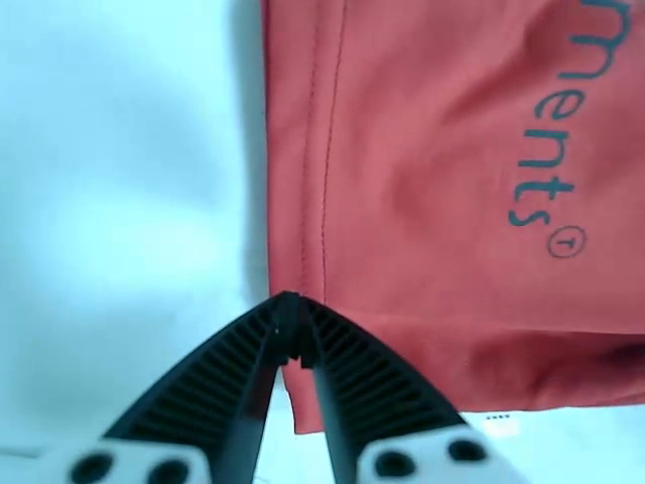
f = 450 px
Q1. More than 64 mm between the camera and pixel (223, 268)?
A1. Yes.

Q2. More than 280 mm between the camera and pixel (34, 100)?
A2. No.

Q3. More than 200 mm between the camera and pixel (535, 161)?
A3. No.

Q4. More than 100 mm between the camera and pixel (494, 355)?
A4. Yes.

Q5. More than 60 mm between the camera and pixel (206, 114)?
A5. Yes.

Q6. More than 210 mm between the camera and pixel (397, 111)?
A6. No.

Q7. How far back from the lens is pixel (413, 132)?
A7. Around 126 mm.

